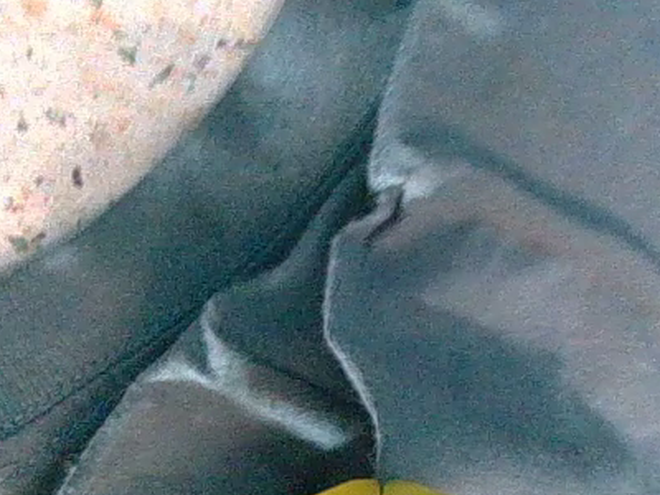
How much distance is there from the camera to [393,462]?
0.397 ft

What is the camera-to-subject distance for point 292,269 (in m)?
0.115

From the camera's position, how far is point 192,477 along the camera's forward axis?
112 mm

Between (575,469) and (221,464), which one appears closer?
(221,464)

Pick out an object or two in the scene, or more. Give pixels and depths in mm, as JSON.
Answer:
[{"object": "t-shirt", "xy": [586, 215], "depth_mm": 127}]

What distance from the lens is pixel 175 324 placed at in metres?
0.117

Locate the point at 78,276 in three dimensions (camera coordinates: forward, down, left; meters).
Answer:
(0.117, 0.005, 0.045)

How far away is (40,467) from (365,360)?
0.060 m

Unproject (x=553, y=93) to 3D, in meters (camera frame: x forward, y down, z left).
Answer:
(0.120, -0.029, -0.042)

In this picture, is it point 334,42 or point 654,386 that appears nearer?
point 334,42

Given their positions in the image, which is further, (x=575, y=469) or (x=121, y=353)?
(x=575, y=469)

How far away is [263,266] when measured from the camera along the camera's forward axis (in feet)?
0.388

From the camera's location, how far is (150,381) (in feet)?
0.357

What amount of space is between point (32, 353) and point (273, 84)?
0.064 meters

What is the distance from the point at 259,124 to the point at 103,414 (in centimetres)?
5.9

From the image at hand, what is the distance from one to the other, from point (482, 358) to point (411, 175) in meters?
0.042

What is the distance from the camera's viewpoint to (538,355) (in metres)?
0.132

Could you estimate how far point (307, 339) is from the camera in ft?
0.375
